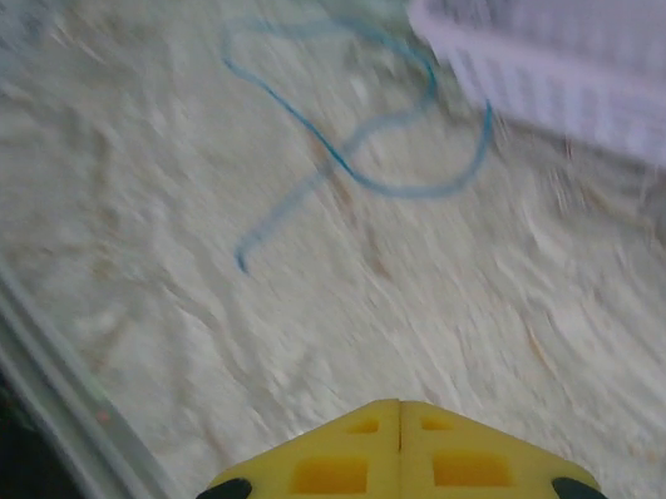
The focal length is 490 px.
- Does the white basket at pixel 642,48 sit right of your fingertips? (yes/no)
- yes
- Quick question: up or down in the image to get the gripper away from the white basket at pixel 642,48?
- down
